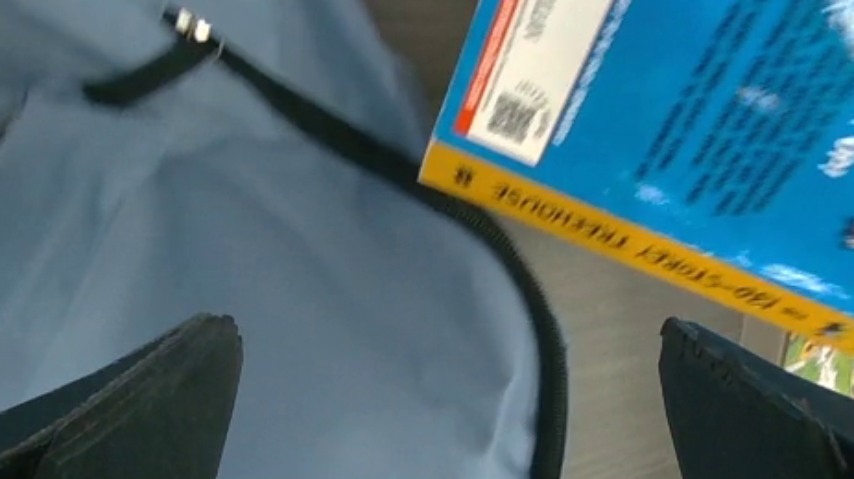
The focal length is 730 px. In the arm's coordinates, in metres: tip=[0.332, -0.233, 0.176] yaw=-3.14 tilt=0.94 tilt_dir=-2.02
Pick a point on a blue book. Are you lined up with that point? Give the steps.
Blue book: at (757, 19)
Going straight down, the gripper lands at: (286, 283)
Gap right in the image ≈ 0.086 m
Gap up in the image ≈ 0.075 m
Image right, in the arm's axes = (cos(yaw), sin(yaw)) = (cos(-3.14), sin(-3.14)) = (-1.000, -0.002)
Image up, in the arm's axes = (-sin(yaw), cos(yaw)) = (0.002, -1.000)
Move = gap right · image right + gap up · image up = 0.086 · (-1.000, -0.002) + 0.075 · (0.002, -1.000) = (-0.086, -0.075) m
Goal = tip + move = (0.332, -0.233) + (-0.086, -0.075) = (0.246, -0.308) m
Distance to move = √((-0.086)² + (-0.075)²) = 0.114 m
Lined up (within 0.02 m)? 0.114 ≥ 0.02, so no
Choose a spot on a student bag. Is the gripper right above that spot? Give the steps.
Student bag: at (244, 242)
Going straight down, the gripper lands at: (286, 283)
Gap right in the image ≈ -0.011 m
Gap up in the image ≈ 0.014 m
Image right, in the arm's axes = (cos(yaw), sin(yaw)) = (cos(-3.14), sin(-3.14)) = (-1.000, -0.002)
Image up, in the arm's axes = (-sin(yaw), cos(yaw)) = (0.002, -1.000)
Move = gap right · image right + gap up · image up = -0.011 · (-1.000, -0.002) + 0.014 · (0.002, -1.000) = (0.011, -0.014) m
Goal = tip + move = (0.332, -0.233) + (0.011, -0.014) = (0.343, -0.247) m
Distance to move = √(0.011² + (-0.014)²) = 0.018 m
Lined up (within 0.02 m)? 0.018 < 0.02, so yes
